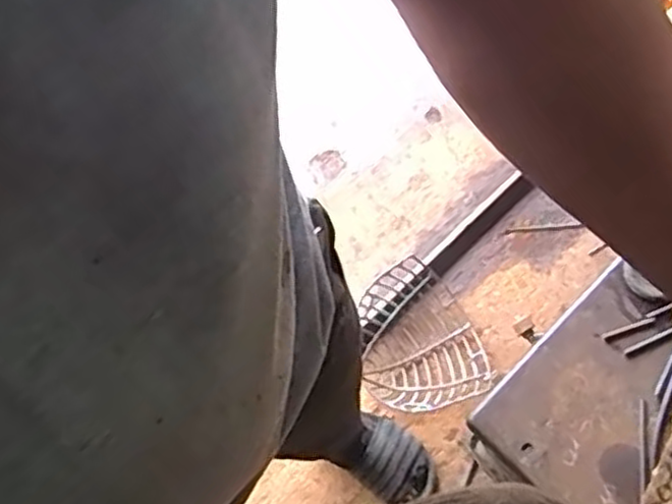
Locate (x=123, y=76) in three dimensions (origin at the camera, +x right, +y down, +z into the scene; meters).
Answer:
(-0.052, -0.043, 0.199)

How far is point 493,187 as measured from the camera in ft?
4.32

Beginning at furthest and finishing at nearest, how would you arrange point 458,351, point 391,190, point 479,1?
point 391,190 > point 458,351 > point 479,1

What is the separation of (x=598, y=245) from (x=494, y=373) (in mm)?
285

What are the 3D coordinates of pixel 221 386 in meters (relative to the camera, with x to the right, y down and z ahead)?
(-0.041, 0.050, 0.285)

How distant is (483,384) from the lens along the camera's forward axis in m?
1.16

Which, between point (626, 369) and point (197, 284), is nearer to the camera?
point (197, 284)

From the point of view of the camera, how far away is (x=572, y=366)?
671 mm

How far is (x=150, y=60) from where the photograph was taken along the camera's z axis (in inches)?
7.82

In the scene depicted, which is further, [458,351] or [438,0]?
[458,351]

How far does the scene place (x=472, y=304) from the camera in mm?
1255

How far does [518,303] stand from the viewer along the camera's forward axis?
124.5 cm

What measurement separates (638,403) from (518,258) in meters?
0.61

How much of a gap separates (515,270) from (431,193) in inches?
8.37

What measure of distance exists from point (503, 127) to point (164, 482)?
0.660 ft

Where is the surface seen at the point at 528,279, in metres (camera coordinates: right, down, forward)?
(0.333, 0.047, 1.251)

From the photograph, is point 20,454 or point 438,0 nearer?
point 20,454

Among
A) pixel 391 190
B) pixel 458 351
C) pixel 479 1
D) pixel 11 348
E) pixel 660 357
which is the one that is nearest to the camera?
pixel 11 348

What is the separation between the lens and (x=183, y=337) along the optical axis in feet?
0.86

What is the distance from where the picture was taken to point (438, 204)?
4.386ft

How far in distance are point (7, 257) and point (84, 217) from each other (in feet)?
0.07

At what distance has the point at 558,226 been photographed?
49.34 inches
